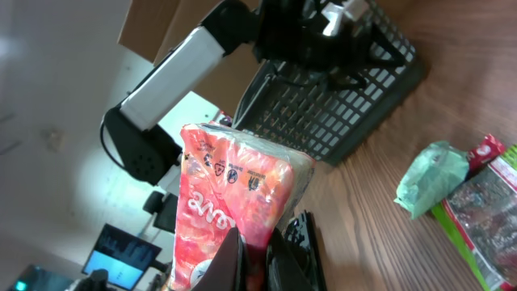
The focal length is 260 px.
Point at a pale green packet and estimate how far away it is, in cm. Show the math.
Position in the image: (435, 175)
Edge pixels: (402, 206), (457, 150)
Apparent size = √((457 - 402)² + (206 - 150)²) = 78 px
Real size ≈ 10.4 cm
Depth = focal length · real size / apparent size = 260 · 10.4 / 78 = 34.7 cm
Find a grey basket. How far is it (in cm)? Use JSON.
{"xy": [318, 121], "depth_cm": 61.1}
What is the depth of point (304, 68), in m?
0.40
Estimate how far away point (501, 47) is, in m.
0.42
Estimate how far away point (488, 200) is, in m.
0.30
